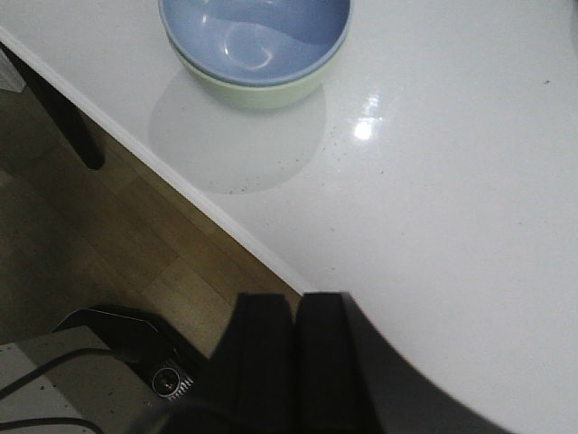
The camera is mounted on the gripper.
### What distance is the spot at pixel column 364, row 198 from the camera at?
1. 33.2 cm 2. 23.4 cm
1

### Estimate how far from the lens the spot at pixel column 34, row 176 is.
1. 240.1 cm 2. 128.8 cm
2

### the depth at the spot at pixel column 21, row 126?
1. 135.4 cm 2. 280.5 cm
1

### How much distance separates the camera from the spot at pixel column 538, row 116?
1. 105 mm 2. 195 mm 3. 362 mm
3

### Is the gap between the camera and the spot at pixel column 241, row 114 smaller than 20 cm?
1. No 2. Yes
1

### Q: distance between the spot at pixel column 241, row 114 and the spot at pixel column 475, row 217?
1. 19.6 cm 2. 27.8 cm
1

